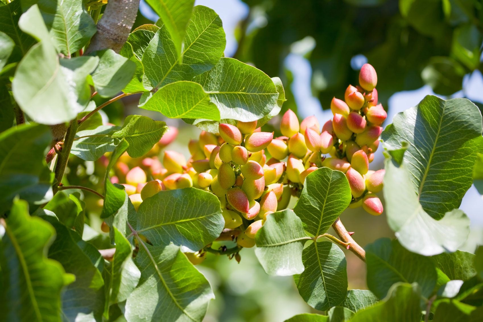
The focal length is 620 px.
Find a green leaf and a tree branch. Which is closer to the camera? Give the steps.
Green leaf: at (83, 272), depth ≈ 37.6 cm
Tree branch: at (348, 239), depth ≈ 45.7 cm
Compare the depths: 37.6 < 45.7
Answer: green leaf
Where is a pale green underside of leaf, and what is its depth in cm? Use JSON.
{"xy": [419, 219], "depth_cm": 38.5}
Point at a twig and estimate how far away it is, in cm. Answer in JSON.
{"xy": [81, 188], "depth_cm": 45.2}
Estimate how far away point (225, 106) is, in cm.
44.0
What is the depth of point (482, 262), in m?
0.38
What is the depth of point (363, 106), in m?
0.49
